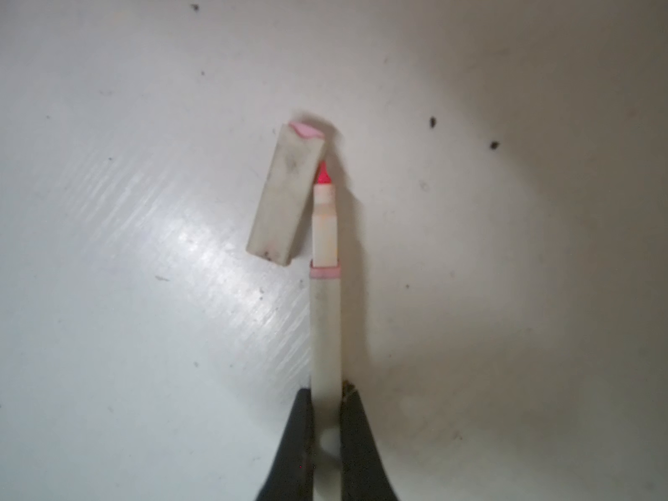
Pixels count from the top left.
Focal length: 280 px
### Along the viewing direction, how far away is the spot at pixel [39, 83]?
8.4 centimetres.

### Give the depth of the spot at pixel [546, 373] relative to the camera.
9.5 centimetres.

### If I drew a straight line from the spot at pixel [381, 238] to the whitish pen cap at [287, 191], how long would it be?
3.2 centimetres.

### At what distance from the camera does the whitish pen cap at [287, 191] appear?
8.2 centimetres.

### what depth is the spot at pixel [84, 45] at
8.2 centimetres.

